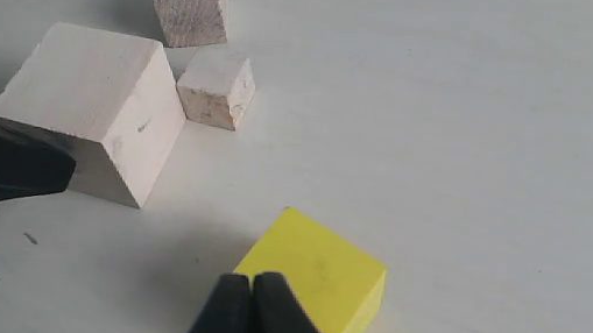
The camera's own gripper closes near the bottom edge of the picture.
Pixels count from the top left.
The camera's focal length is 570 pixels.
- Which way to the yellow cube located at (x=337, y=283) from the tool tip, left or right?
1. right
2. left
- 1.
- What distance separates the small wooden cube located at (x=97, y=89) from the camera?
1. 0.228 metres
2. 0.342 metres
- 2.
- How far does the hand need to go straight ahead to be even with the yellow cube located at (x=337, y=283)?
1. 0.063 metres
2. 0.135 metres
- 2.
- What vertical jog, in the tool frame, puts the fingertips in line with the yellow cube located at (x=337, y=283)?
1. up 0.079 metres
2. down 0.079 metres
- 2.
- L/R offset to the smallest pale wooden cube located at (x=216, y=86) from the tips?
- Left 0.017 metres
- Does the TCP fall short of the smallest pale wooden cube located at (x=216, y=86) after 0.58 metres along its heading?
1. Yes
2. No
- 2.
